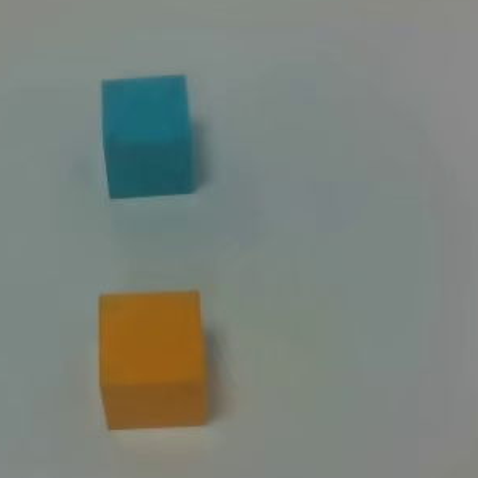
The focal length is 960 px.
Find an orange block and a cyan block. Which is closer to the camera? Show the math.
Orange block: pixel (153, 360), depth ≈ 36.3 cm
Cyan block: pixel (148, 135), depth ≈ 43.2 cm
Compare the depths: 36.3 < 43.2
Closer to the camera: orange block
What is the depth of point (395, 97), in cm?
49.2
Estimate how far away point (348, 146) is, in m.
0.47
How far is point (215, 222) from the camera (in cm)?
44.8
